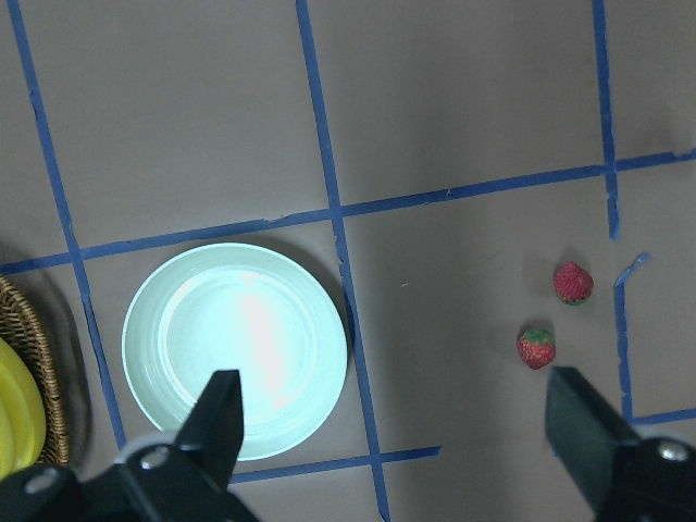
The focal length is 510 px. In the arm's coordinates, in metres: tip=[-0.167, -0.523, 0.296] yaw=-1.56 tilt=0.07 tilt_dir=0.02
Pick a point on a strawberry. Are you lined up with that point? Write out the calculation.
Strawberry: pixel (535, 345)
Where the gripper would land: (377, 256)
Gap right in the image: about 0.135 m
Gap up in the image: about -0.075 m
Image right, in the arm's axes = (cos(yaw), sin(yaw)) = (cos(-1.56), sin(-1.56)) = (0.011, -1.000)
Image up, in the arm's axes = (-sin(yaw), cos(yaw)) = (1.000, 0.011)
Move = gap right * image right + gap up * image up = 0.135 * (0.011, -1.000) + (-0.075) * (1.000, 0.011) = (-0.074, -0.136) m
Goal = tip + move = (-0.167, -0.523) + (-0.074, -0.136) = (-0.241, -0.659) m
Distance to move = sqrt((-0.074)^2 + (-0.136)^2) = 0.155 m
Lined up (within 0.02 m)? 0.155 >= 0.02, so no
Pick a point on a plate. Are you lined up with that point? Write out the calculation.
Plate: pixel (225, 305)
Where the gripper would land: (377, 256)
Gap right in the image: about -0.136 m
Gap up in the image: about -0.043 m
Image right, in the arm's axes = (cos(yaw), sin(yaw)) = (cos(-1.56), sin(-1.56)) = (0.011, -1.000)
Image up, in the arm's axes = (-sin(yaw), cos(yaw)) = (1.000, 0.011)
Move = gap right * image right + gap up * image up = -0.136 * (0.011, -1.000) + (-0.043) * (1.000, 0.011) = (-0.044, 0.136) m
Goal = tip + move = (-0.167, -0.523) + (-0.044, 0.136) = (-0.211, -0.387) m
Distance to move = sqrt((-0.044)^2 + 0.136^2) = 0.143 m
Lined up (within 0.02 m)? 0.143 >= 0.02, so no
